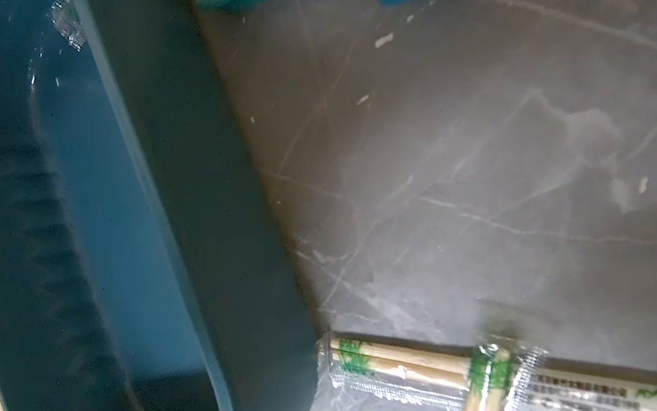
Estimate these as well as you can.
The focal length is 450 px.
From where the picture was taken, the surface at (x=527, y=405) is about 144 millimetres away.
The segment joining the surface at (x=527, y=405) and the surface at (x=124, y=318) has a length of 188 millimetres.
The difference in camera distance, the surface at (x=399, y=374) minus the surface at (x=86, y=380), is -57 millimetres.
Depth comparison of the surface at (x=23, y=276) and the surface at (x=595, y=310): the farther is the surface at (x=23, y=276).
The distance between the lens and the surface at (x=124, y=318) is 226 millimetres.
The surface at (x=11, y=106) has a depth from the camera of 229 millimetres.
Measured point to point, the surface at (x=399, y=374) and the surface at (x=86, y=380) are 168 millimetres apart.
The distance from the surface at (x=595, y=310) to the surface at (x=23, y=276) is 243 millimetres.
